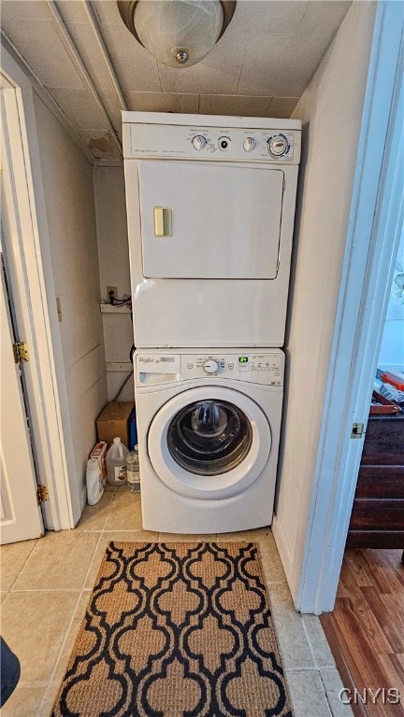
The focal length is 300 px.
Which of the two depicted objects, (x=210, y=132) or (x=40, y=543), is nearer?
(x=210, y=132)

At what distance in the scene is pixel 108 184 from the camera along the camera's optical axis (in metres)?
2.15

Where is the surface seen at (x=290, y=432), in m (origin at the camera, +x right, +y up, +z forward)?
(0.42, -0.35, 1.43)

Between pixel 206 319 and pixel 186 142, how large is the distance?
0.72m

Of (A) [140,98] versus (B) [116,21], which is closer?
(B) [116,21]

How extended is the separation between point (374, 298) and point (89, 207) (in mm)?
1914

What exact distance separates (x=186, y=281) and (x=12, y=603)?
157 centimetres

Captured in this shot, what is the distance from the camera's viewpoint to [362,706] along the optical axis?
0.99 metres

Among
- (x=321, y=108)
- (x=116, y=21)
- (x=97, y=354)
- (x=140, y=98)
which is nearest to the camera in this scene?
(x=116, y=21)

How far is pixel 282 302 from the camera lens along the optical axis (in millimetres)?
1404

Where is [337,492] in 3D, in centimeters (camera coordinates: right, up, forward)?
(49, -48, 109)

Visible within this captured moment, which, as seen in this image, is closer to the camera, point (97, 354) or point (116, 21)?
point (116, 21)

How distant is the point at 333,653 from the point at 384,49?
1917 mm

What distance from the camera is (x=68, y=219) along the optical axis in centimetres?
166

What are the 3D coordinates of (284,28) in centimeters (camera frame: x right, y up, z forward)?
(26, 106, 97)

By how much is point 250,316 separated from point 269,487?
89 cm

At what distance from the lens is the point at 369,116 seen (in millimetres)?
804

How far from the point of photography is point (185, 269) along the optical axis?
1335 millimetres

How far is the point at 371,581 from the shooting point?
1407 millimetres

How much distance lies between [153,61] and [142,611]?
85.3 inches

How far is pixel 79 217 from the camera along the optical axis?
6.01ft

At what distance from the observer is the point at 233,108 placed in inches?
57.6

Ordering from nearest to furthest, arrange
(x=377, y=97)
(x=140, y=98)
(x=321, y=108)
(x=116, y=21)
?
1. (x=377, y=97)
2. (x=116, y=21)
3. (x=321, y=108)
4. (x=140, y=98)
